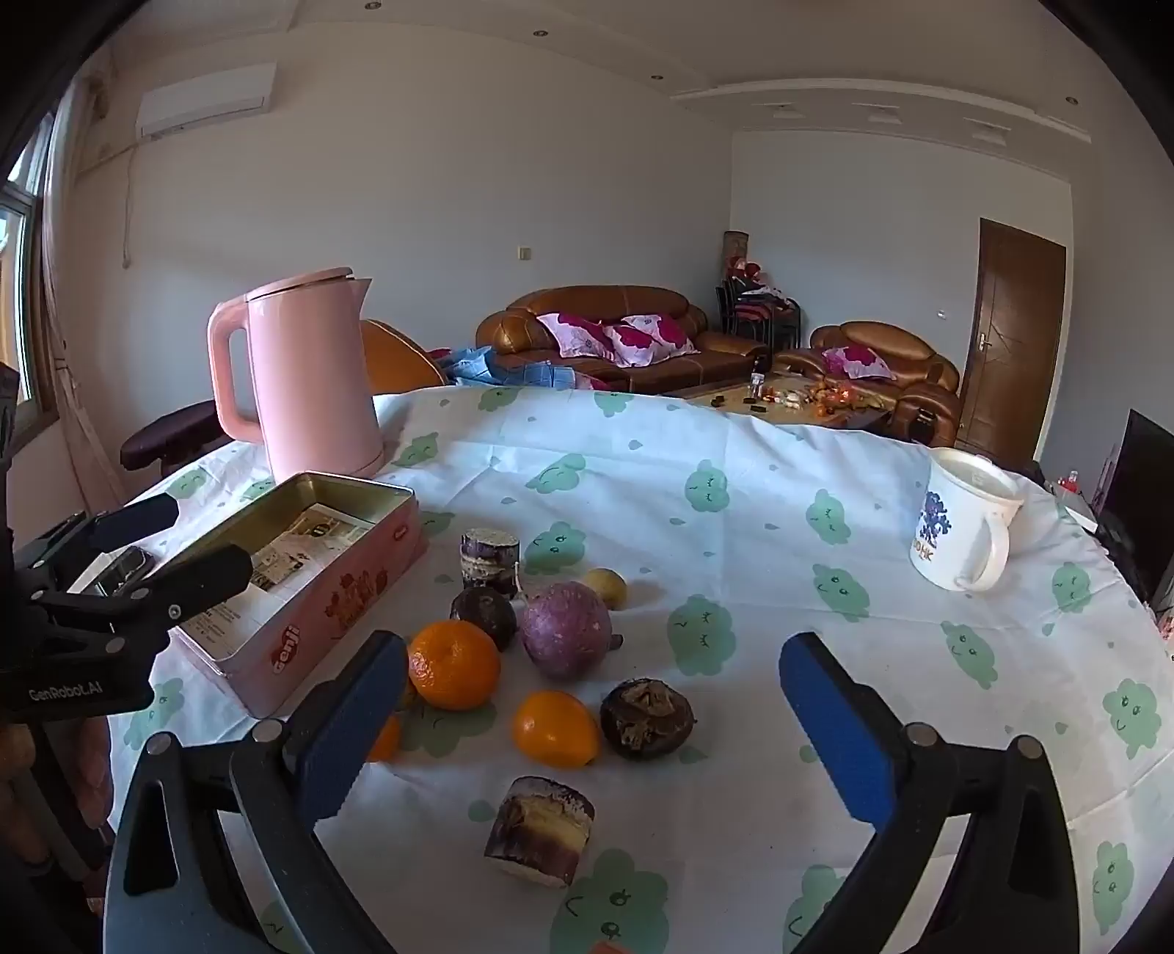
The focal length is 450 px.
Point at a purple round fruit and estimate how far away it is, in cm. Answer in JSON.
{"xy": [564, 624], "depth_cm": 21.3}
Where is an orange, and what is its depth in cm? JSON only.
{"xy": [454, 664], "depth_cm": 19.8}
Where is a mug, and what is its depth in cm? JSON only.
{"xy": [960, 548], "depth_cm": 26.6}
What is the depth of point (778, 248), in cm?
363.3
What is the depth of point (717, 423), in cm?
44.3
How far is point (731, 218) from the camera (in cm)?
386.6
